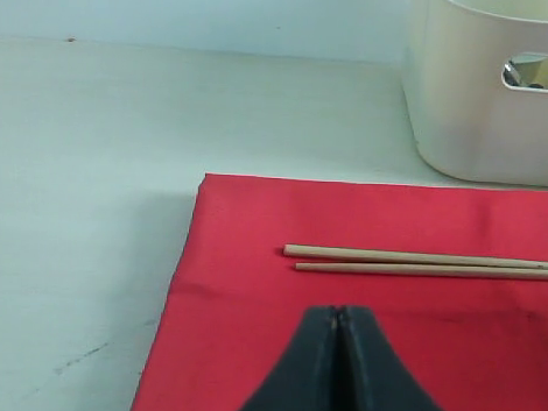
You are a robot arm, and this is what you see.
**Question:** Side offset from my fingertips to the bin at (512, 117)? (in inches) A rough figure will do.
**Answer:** 5 inches to the right.

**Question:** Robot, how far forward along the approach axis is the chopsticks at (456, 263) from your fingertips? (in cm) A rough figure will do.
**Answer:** Roughly 24 centimeters.

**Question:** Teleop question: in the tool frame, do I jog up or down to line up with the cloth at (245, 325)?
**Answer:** Down.

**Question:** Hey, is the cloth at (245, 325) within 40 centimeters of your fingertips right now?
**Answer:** Yes.

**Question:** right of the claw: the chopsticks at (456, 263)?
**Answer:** Yes.

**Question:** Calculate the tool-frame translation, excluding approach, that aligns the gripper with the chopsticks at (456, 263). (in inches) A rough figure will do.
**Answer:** 3 inches to the right and 4 inches down.

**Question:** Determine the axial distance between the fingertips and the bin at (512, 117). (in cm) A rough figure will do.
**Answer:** Roughly 33 centimeters.

